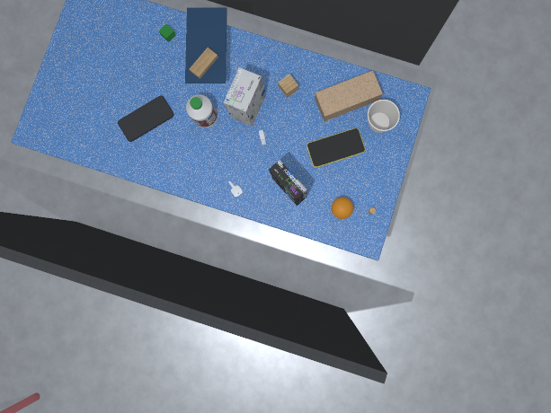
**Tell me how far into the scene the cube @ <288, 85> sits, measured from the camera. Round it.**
About 1.5 m

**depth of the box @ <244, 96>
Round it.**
About 1.3 m

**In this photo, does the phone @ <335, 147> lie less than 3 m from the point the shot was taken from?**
Yes

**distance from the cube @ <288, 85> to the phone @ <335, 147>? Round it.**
About 0.2 m

